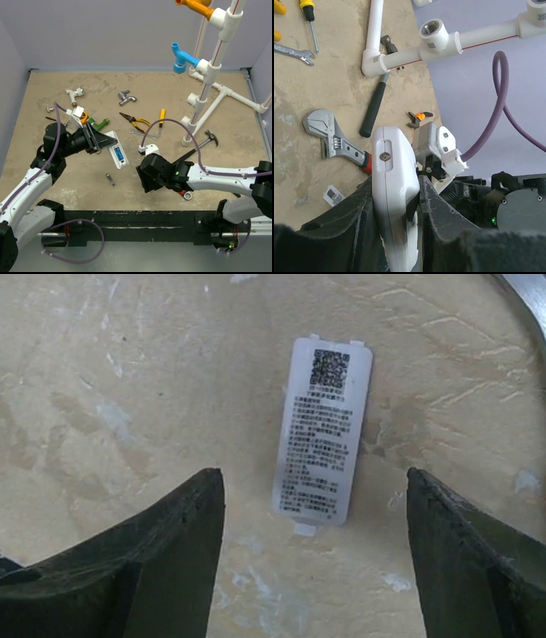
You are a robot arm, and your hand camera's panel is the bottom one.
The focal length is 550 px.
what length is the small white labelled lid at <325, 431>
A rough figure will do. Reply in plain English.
Probably 6 centimetres.
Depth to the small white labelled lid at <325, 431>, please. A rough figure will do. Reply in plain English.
17 centimetres.
